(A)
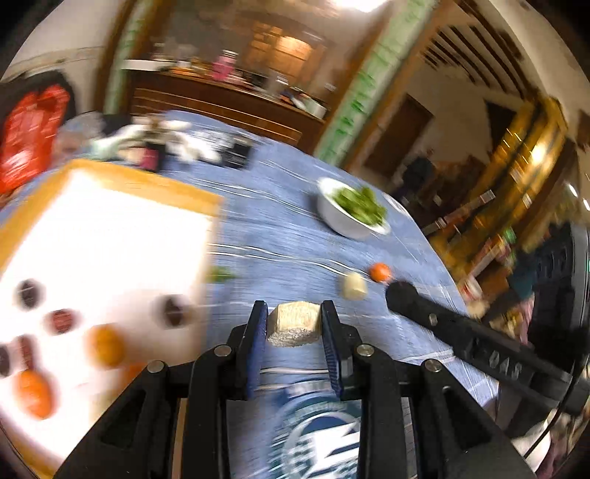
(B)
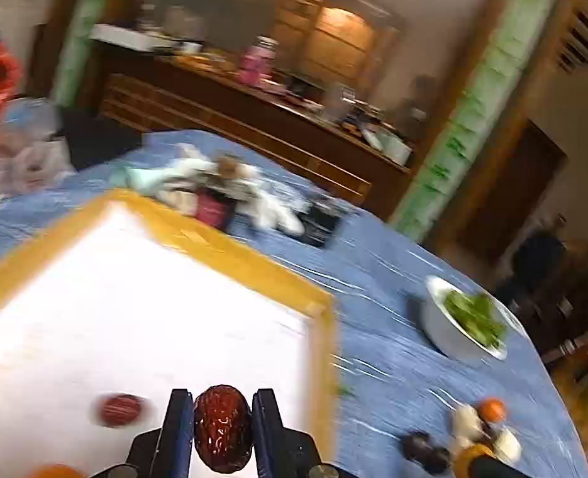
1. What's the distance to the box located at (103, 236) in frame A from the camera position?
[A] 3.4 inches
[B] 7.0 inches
[B] 7.0 inches
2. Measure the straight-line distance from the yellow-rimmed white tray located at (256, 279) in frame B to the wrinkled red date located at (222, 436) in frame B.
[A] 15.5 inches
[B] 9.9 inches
[B] 9.9 inches
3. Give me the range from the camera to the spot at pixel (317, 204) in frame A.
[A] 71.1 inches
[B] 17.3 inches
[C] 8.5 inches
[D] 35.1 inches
[B] 17.3 inches
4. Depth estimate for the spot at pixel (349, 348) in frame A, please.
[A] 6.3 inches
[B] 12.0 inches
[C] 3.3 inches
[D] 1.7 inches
[C] 3.3 inches
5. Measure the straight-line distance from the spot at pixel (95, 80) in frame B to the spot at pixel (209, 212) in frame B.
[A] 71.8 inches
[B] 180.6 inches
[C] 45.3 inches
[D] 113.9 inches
[C] 45.3 inches
